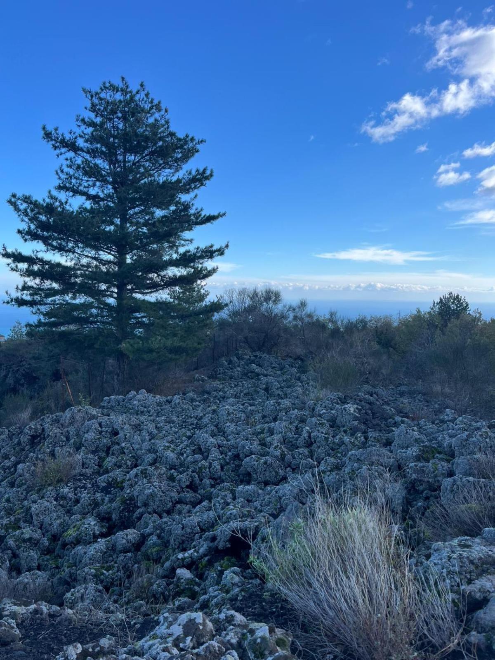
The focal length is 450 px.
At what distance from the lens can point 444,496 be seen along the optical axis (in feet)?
12.9

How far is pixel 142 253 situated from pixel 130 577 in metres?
12.5

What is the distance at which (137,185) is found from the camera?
14.4 metres

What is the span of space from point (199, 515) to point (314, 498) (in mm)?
1172

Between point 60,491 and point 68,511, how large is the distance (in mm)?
411

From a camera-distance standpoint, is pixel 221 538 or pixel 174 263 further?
pixel 174 263

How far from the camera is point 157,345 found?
13.6 m

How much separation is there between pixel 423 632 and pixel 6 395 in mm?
18267

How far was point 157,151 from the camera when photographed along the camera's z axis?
1553cm

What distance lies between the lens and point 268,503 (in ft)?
14.9

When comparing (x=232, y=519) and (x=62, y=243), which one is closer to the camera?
(x=232, y=519)

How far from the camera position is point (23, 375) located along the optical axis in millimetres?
19688

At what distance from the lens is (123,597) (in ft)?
11.7

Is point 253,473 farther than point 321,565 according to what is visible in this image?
Yes

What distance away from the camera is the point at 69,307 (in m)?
14.8

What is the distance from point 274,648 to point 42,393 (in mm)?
15521

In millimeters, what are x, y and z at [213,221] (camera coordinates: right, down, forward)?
(-1198, -3779, 15703)

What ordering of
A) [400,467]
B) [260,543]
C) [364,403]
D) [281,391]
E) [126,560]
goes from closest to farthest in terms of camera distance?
[260,543]
[126,560]
[400,467]
[364,403]
[281,391]

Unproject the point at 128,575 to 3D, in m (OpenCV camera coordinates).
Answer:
(-1.06, 2.18, 4.00)

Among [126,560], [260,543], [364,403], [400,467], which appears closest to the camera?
[260,543]

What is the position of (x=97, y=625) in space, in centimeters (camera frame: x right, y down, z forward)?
(-93, 184, 280)

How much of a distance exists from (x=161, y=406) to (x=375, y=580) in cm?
786

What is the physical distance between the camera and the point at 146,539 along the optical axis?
14.7 ft
